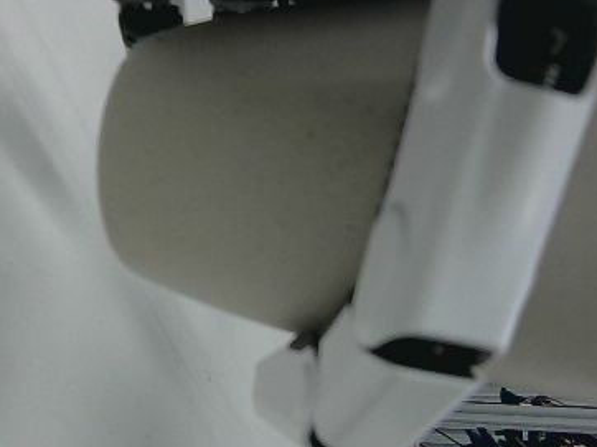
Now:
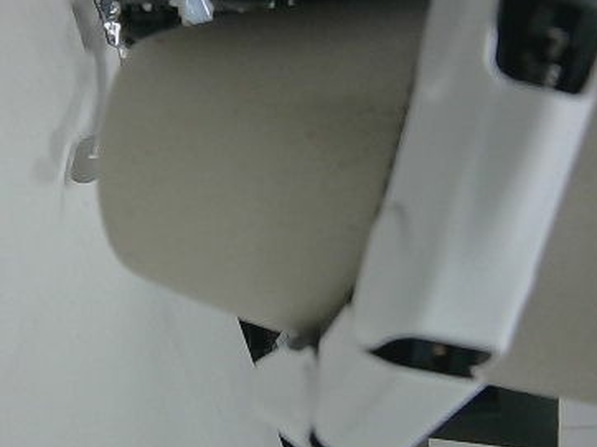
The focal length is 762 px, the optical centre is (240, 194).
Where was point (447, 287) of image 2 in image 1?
moved
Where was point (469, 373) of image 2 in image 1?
on the gripper
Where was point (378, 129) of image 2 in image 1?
moved
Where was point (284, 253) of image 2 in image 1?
moved
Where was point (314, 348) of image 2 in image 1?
on the gripper
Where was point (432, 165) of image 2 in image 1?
moved
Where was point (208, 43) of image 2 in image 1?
on the gripper
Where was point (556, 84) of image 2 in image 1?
on the gripper
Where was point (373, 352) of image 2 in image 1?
on the gripper
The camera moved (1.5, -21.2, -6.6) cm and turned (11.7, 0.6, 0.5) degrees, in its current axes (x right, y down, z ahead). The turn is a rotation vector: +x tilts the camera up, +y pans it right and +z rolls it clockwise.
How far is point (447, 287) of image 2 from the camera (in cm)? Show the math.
Match in image 1: it moved, so can't triangulate
Estimated depth ≈ 8.2 cm
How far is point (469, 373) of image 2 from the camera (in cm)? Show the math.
Match in image 1: it moves with the camera, so can't triangulate
Estimated depth ≈ 8.8 cm
